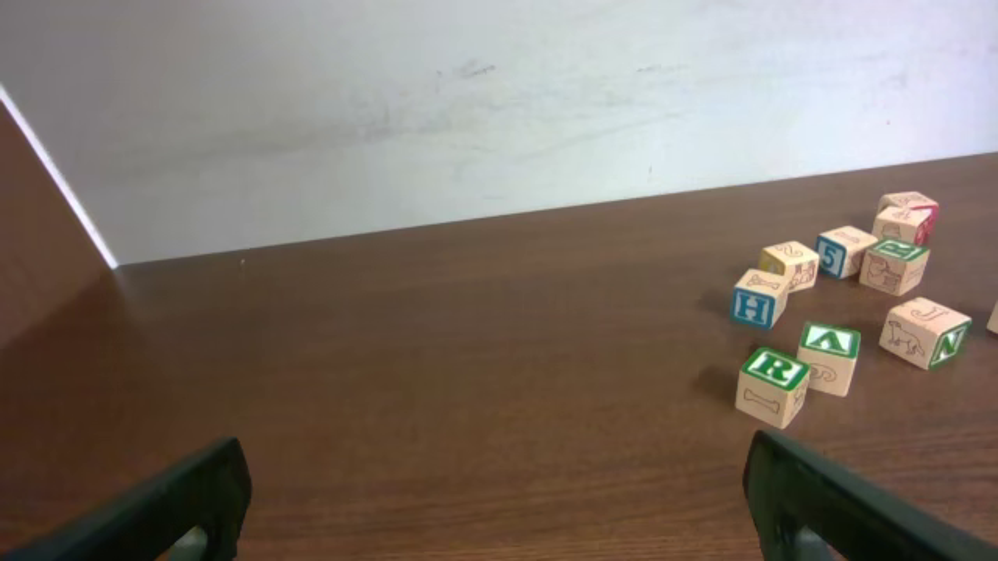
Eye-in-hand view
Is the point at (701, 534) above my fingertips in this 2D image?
No.
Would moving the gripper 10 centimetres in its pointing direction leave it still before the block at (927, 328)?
Yes.
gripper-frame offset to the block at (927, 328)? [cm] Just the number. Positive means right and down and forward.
+26.5, +9.0, +19.6
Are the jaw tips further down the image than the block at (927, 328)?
Yes.
